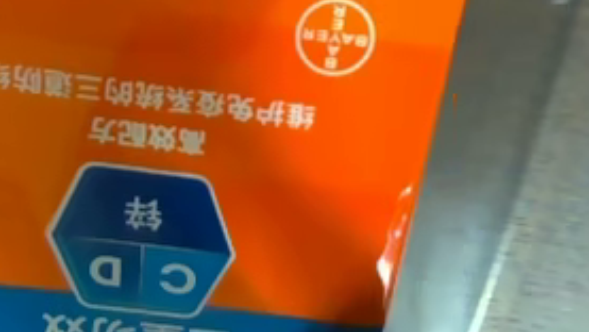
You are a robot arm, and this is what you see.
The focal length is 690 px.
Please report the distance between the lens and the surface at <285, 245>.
9.5 centimetres

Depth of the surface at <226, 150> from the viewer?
9.0 centimetres

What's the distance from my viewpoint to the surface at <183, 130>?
8.9 centimetres

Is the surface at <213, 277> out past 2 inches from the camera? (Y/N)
Y

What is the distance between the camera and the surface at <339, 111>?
8.9 centimetres

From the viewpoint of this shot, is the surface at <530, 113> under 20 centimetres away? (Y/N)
Y

